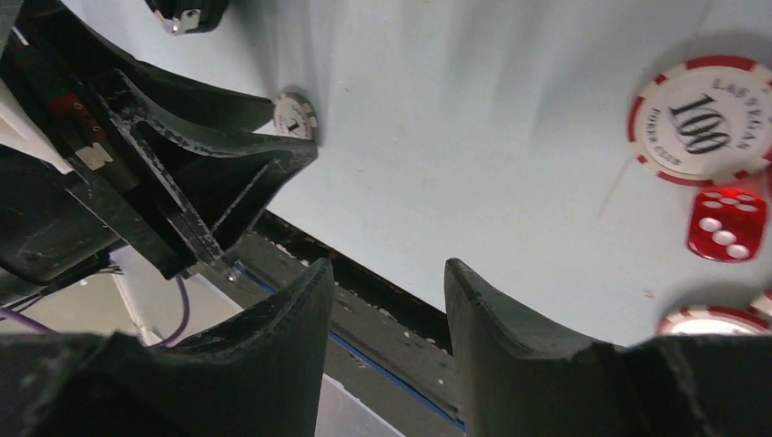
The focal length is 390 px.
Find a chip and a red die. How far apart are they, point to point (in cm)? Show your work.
Chip: pixel (700, 113), depth ~ 11.7 cm
Red die: pixel (730, 209), depth ~ 11.6 cm
Difference in the image plane ~ 3.0 cm
Depth difference = 11.7 - 11.6 = 0.1 cm
Distance = sqrt(difference in the image plane**2 + depth difference**2) = sqrt(3.0**2 + 0.1**2) = 3.0 cm
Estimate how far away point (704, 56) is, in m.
0.113
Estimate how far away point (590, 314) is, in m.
0.174
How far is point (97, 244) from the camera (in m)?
0.155
